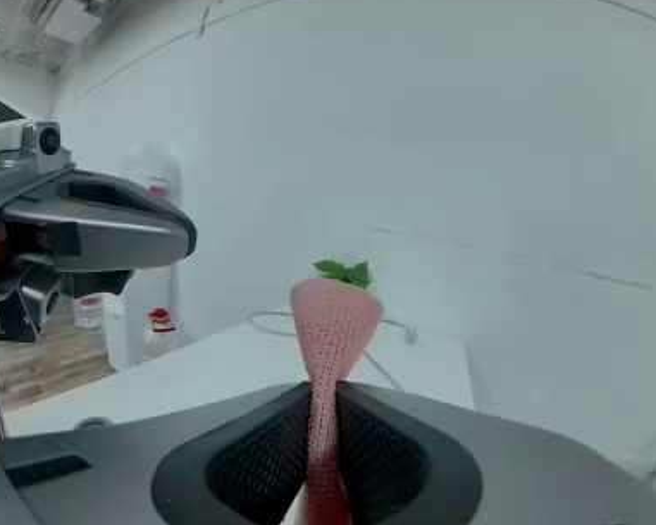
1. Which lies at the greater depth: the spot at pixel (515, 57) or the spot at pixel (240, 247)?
spot at pixel (240, 247)
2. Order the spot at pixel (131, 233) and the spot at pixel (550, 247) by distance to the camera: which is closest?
spot at pixel (131, 233)
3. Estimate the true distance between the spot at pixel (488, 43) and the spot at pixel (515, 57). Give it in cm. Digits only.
10.5
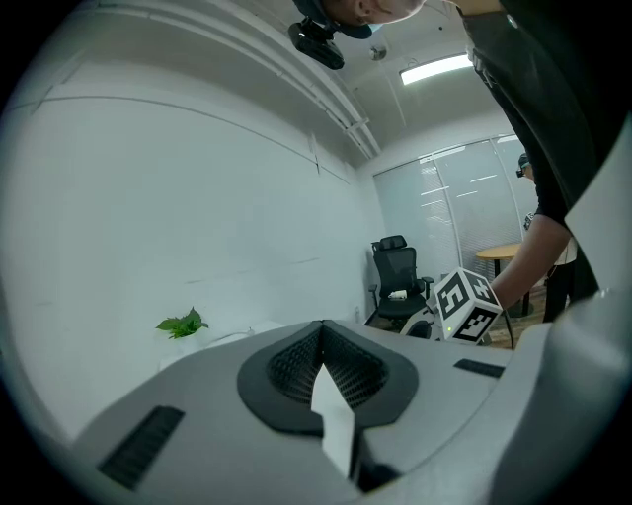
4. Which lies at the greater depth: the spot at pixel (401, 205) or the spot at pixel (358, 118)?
spot at pixel (401, 205)
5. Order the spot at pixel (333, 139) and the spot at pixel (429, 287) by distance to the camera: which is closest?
spot at pixel (429, 287)
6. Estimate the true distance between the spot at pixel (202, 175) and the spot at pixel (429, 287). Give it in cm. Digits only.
204.0
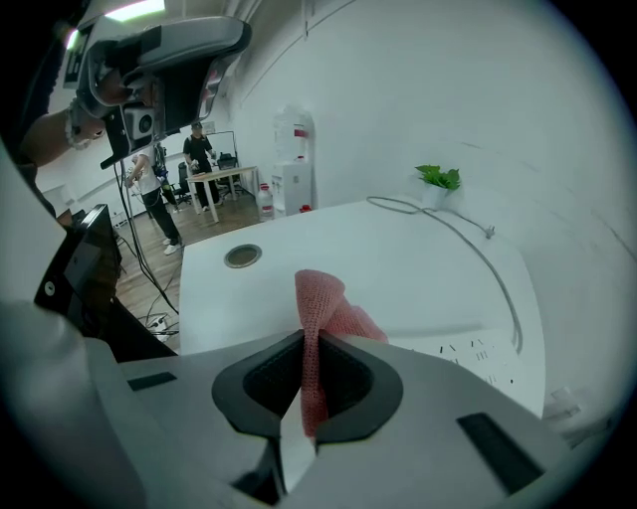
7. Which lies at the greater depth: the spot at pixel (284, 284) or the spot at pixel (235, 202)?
spot at pixel (235, 202)
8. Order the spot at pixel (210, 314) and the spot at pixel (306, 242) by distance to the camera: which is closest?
spot at pixel (210, 314)
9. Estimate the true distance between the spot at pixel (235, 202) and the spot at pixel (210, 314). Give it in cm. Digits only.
383.1
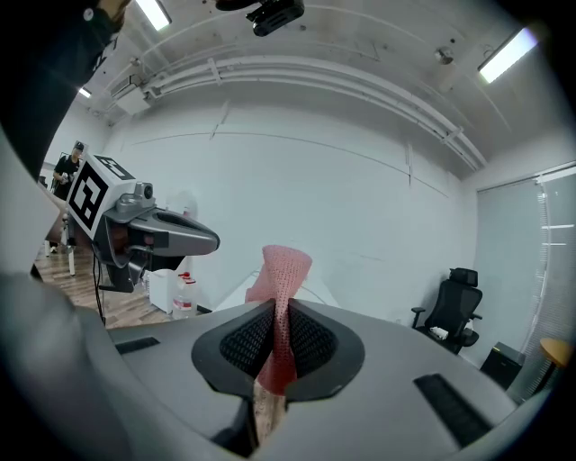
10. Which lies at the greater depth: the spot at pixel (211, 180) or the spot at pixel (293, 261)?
spot at pixel (211, 180)
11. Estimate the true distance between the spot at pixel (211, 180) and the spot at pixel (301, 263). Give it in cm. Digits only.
160.6
